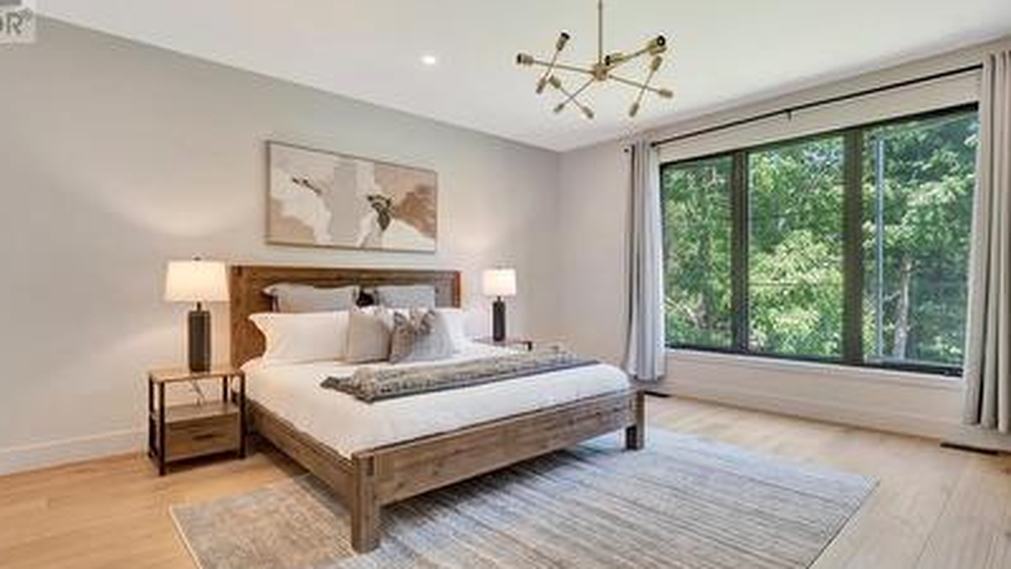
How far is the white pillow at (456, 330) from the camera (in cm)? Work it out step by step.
Edges: (448, 307), (467, 349)
Actual size ≈ 35.4 cm
Size in pixels = √((467 - 448)² + (349 - 307)²) = 46 px
Focal length ≈ 510 px
Distance from the camera = focal length × actual size / size in pixels = 510 × 35.4 / 46 = 392.5 cm
